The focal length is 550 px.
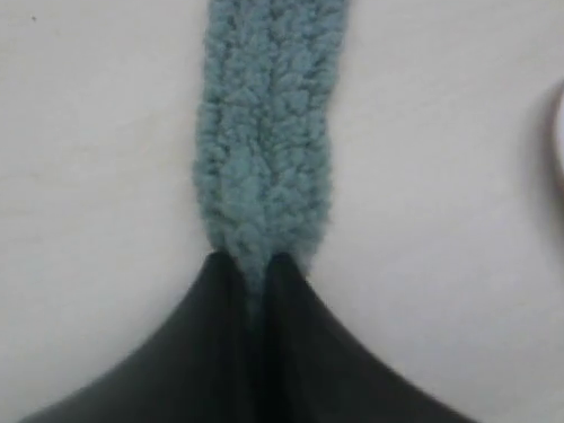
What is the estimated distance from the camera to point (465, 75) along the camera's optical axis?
0.493ft

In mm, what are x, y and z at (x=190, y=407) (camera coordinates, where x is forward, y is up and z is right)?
(62, -21, -10)

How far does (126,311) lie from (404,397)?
86mm

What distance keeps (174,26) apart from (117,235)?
2.45 inches

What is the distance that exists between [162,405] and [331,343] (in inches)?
1.16

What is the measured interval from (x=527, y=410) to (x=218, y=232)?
0.262 ft

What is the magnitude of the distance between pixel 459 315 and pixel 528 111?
0.184ft

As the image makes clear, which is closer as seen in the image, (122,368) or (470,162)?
(122,368)

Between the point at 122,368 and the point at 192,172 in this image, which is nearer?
the point at 122,368

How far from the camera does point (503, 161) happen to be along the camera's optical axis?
14.4cm

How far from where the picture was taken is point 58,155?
147 mm

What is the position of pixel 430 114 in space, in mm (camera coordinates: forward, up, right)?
(148, 26, 39)

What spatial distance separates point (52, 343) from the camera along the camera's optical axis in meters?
0.135

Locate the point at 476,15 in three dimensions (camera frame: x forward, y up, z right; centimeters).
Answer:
(15.5, 5.5, 5.4)

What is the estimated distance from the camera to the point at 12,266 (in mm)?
140

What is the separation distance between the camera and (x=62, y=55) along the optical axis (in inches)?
6.08

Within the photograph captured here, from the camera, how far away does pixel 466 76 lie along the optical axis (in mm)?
150

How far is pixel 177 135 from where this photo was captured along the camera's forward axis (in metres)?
0.148

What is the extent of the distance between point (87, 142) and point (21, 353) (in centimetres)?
5.5

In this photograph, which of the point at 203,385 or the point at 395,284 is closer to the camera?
the point at 203,385

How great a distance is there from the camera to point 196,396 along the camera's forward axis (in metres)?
0.065
